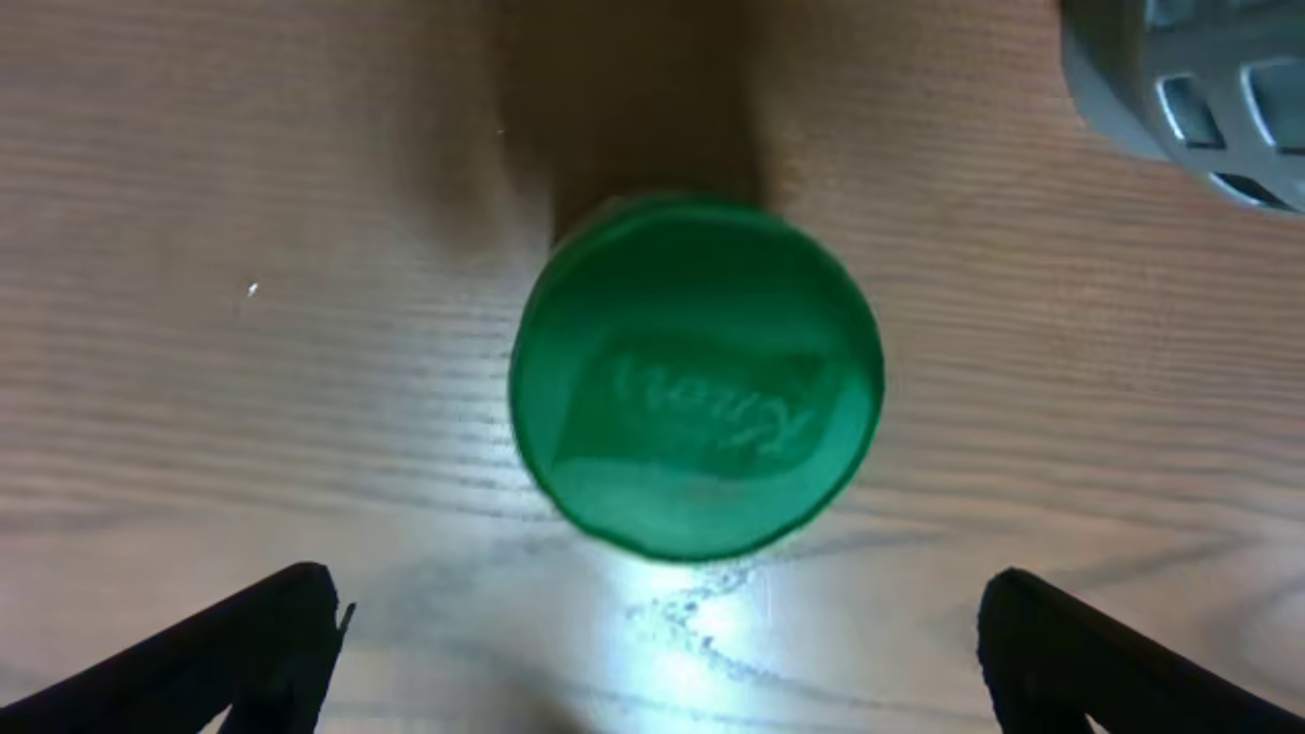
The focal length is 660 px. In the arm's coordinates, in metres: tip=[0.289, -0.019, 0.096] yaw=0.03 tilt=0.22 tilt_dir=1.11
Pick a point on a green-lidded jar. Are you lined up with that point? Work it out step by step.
Green-lidded jar: at (696, 384)
Going straight down, the gripper lands at: (638, 521)
Offset right in the picture ≈ 0.011 m
Offset up in the picture ≈ 0.025 m
Picture right, in the arm's axes = (cos(yaw), sin(yaw)) = (cos(0.03), sin(0.03)) = (1.000, 0.030)
Picture up, in the arm's axes = (-sin(yaw), cos(yaw)) = (-0.030, 1.000)
Move = offset right × picture right + offset up × picture up = 0.011 × (1.000, 0.030) + 0.025 × (-0.030, 1.000) = (0.010, 0.025) m
Target = tip + move = (0.289, -0.019) + (0.010, 0.025) = (0.299, 0.006) m
Distance to move = √(0.010² + 0.025²) = 0.027 m
Lined up (within 0.02 m)? 0.027 ≥ 0.02, so no
